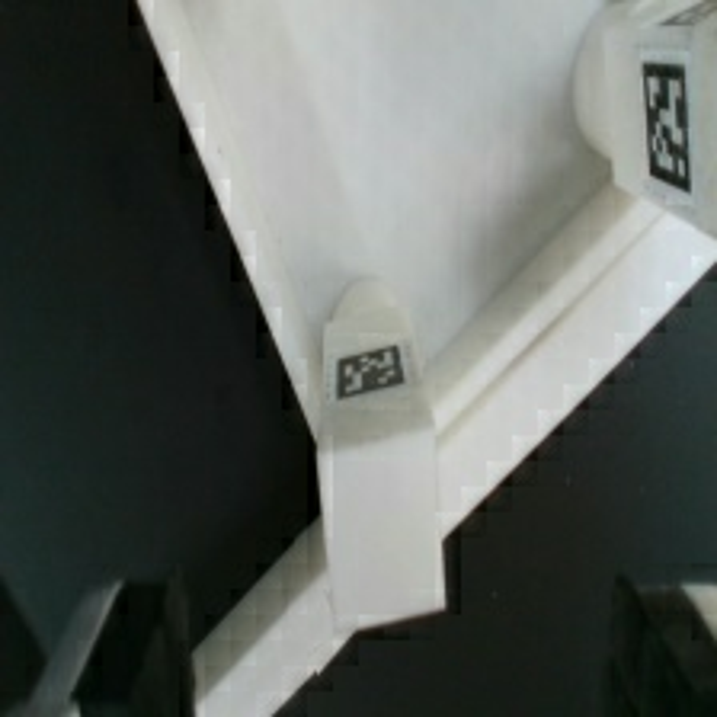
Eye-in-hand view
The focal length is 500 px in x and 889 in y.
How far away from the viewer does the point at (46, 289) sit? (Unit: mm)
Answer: around 205 millimeters
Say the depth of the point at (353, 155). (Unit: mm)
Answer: around 199 millimeters
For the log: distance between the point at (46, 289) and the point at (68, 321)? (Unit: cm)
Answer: around 1 centimeter
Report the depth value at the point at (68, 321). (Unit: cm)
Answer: around 21 centimeters
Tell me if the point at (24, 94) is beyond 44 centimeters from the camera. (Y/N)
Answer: N
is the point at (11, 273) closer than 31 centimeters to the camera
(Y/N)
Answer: Y
